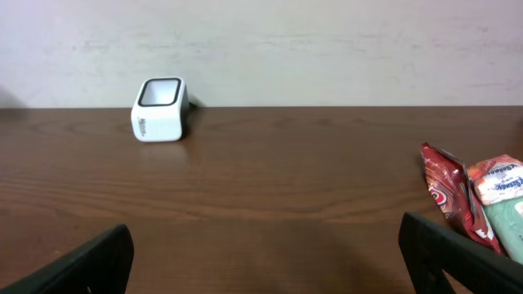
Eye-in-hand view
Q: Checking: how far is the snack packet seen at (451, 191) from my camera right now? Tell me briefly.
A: About 0.330 m.
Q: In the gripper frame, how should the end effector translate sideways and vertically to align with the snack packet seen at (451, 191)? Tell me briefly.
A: You'd move 0.240 m right and 0.118 m down.
